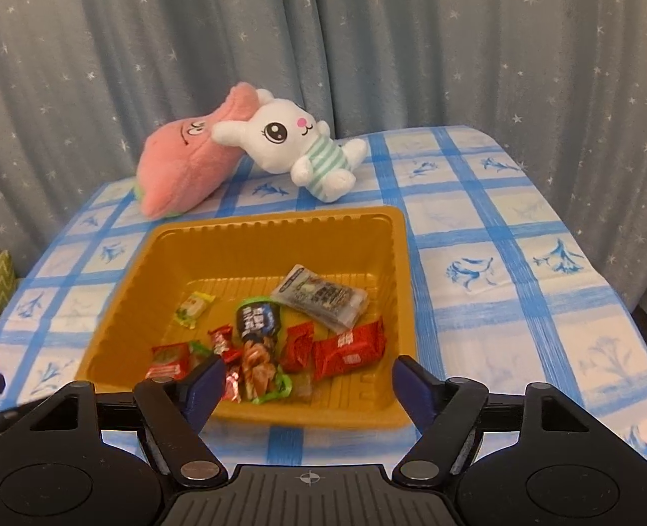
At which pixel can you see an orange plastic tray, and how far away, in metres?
(280, 231), 0.367 metres

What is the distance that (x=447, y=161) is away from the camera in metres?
0.540

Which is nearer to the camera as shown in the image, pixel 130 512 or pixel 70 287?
pixel 130 512

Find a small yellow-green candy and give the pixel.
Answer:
[193,309]

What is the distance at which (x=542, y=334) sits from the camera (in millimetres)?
292

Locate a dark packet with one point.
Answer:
[257, 319]

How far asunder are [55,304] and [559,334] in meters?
0.605

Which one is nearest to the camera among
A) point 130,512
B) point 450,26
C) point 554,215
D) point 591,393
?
point 130,512

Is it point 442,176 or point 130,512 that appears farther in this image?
point 442,176

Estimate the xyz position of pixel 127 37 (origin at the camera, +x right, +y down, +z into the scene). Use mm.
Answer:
(-366, -431, 546)

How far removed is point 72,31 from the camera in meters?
0.510

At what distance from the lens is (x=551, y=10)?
0.479 m

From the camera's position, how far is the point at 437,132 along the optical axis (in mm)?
623

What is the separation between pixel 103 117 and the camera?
25.46 inches

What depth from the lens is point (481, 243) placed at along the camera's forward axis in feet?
1.275

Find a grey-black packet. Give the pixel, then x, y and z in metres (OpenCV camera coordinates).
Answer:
(320, 296), at (-0.002, 0.030, 0.336)

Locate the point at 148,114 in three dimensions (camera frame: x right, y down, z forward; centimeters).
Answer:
(-35.5, -30.7, 66.3)

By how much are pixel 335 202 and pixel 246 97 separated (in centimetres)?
18.1

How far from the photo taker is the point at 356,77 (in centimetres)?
61.6

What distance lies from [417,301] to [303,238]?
0.125m

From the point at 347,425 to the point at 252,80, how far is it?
57.3cm
